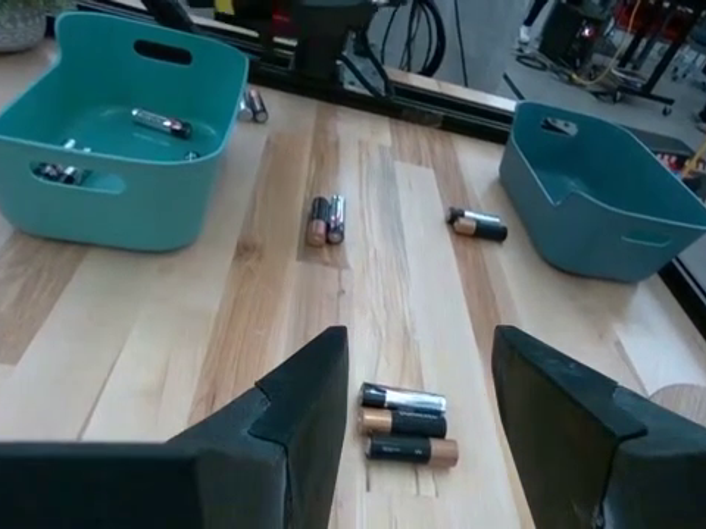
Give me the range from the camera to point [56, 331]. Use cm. 26.0 centimetres
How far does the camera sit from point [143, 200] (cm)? 27.8 centimetres
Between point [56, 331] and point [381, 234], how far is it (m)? 0.237 metres
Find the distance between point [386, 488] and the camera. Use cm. 23.8 centimetres
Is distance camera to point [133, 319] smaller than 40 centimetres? yes
